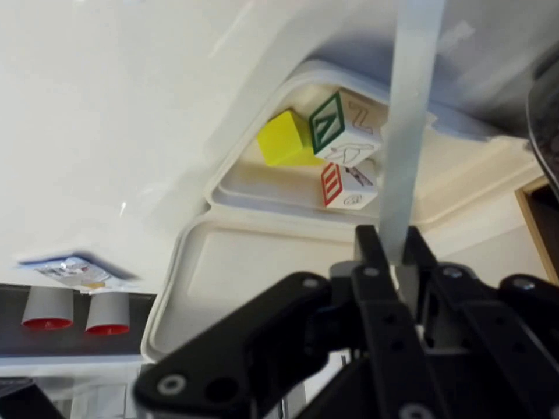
what is distance of the white plastic spoon @ column 411, row 105 to the camera roughly 13.1 cm
Tell me: point column 369, row 344 or point column 14, row 279, which is nearer the camera? point column 369, row 344
What depth does the camera see point column 99, row 354 at? roughly 103.7 cm
Range to point column 331, row 28? roughly 21.5 cm
